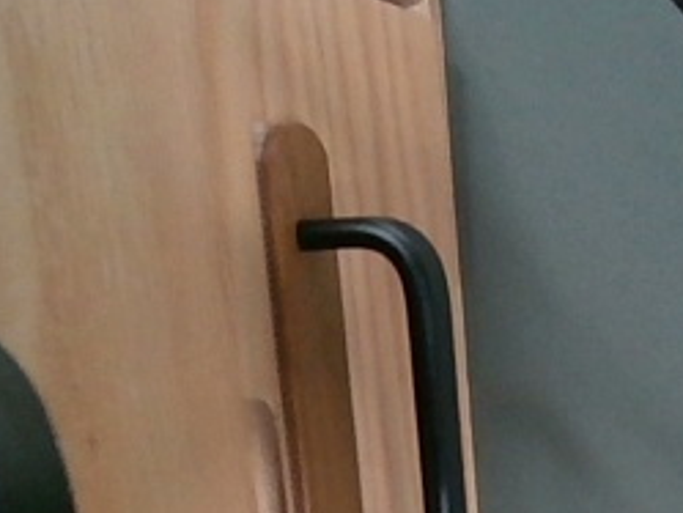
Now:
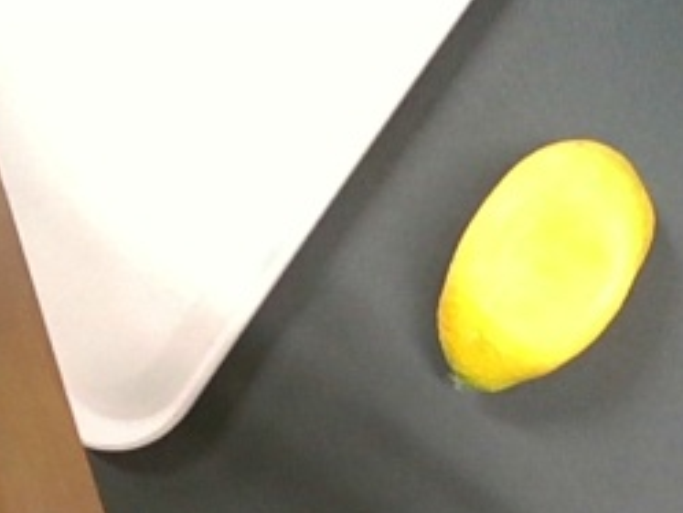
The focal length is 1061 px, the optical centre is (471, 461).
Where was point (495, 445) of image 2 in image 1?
out of view
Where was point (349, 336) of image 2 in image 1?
out of view
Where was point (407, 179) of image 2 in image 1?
out of view
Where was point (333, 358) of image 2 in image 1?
out of view
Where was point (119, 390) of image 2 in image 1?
out of view
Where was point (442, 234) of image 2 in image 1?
out of view
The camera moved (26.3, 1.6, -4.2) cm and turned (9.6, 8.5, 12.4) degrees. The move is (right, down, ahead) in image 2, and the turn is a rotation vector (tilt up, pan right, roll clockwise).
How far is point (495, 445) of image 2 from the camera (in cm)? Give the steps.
In image 1: out of view, so can't triangulate
Depth by eye ~ 37.0 cm
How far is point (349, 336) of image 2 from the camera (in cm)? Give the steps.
In image 1: out of view, so can't triangulate
Depth by eye ~ 37.1 cm
